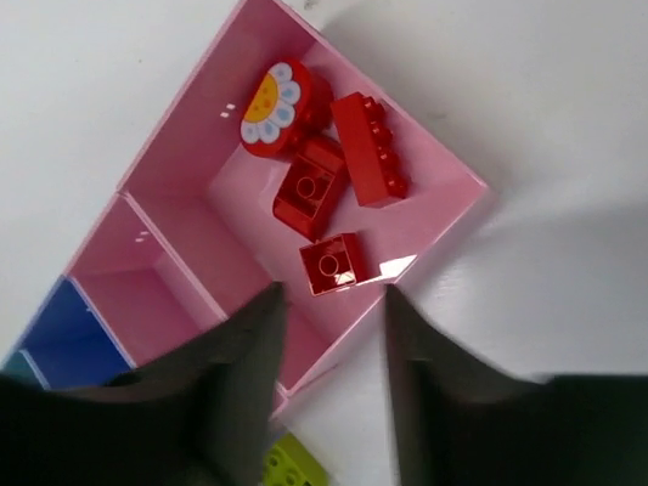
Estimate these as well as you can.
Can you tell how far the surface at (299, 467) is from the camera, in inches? Approximately 12.5 inches.
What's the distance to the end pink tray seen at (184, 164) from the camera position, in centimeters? Maybe 31.6 centimeters.
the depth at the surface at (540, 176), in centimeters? I'd say 25.8 centimeters.
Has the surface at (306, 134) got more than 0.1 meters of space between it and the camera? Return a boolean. True
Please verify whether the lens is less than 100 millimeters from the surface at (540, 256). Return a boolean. False
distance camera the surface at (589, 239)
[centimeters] Depth: 24.9 centimeters.
